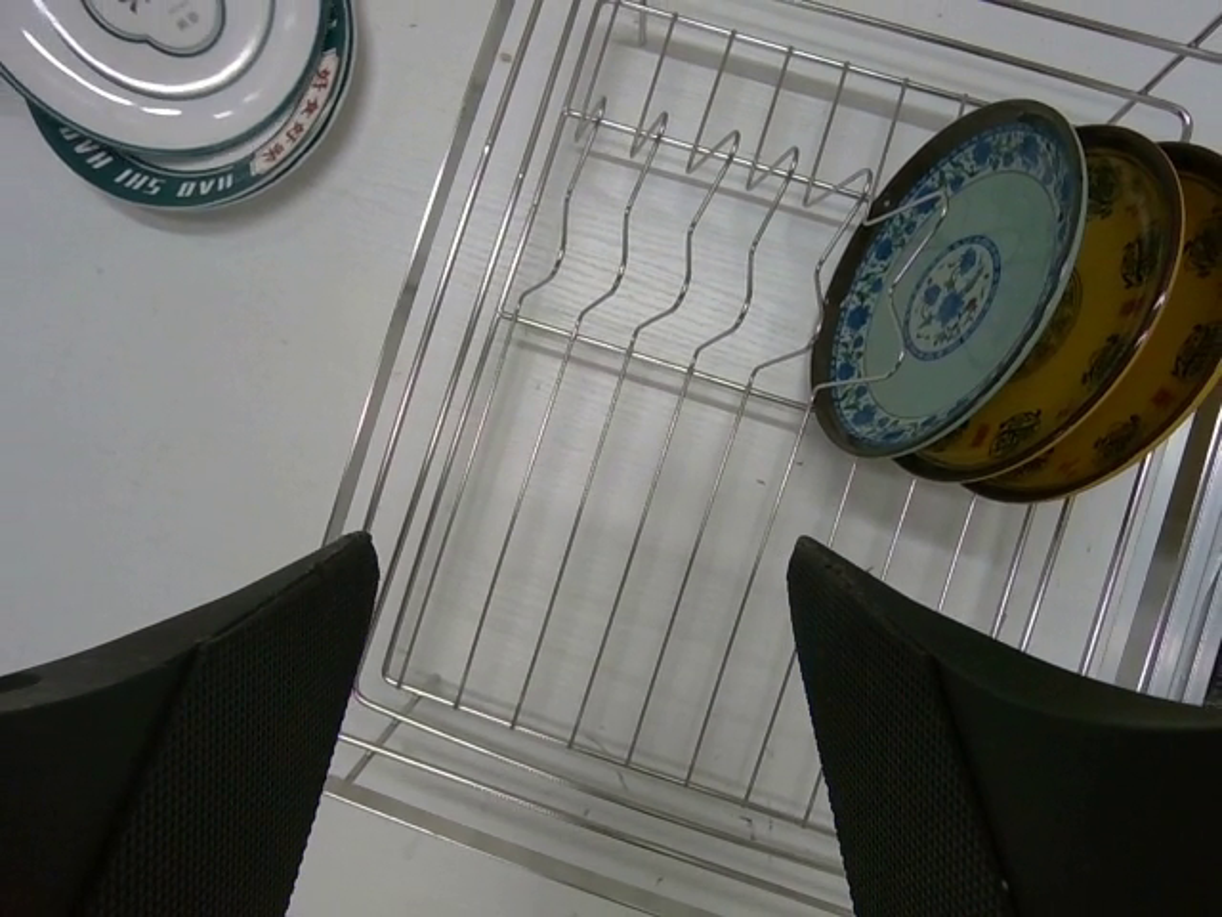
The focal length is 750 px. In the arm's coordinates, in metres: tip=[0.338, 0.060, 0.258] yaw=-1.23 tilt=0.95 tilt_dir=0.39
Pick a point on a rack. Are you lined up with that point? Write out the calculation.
Rack: at (631, 478)
Spot straight below the gripper: (631, 529)
Gap right in the image: about -0.001 m
Gap up in the image: about 0.027 m
Image right, in the arm's axes = (cos(yaw), sin(yaw)) = (cos(-1.23), sin(-1.23)) = (0.334, -0.942)
Image up, in the arm's axes = (-sin(yaw), cos(yaw)) = (0.942, 0.334)
Move = gap right * image right + gap up * image up = -0.001 * (0.334, -0.942) + 0.027 * (0.942, 0.334) = (0.025, 0.010) m
Goal = tip + move = (0.338, 0.060) + (0.025, 0.010) = (0.363, 0.070) m
Distance to move = sqrt(0.025^2 + 0.010^2) = 0.027 m
Lined up (within 0.02 m)? 0.027 >= 0.02, so no
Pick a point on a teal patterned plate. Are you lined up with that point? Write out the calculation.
Teal patterned plate: at (949, 268)
Spot straight below the gripper: (631, 529)
Gap right in the image: about 0.137 m
Gap up in the image: about 0.112 m
Image right, in the arm's axes = (cos(yaw), sin(yaw)) = (cos(-1.23), sin(-1.23)) = (0.334, -0.942)
Image up, in the arm's axes = (-sin(yaw), cos(yaw)) = (0.942, 0.334)
Move = gap right * image right + gap up * image up = 0.137 * (0.334, -0.942) + 0.112 * (0.942, 0.334) = (0.151, -0.092) m
Goal = tip + move = (0.338, 0.060) + (0.151, -0.092) = (0.489, -0.032) m
Distance to move = sqrt(0.151^2 + (-0.092)^2) = 0.177 m
Lined up (within 0.02 m)? 0.177 >= 0.02, so no
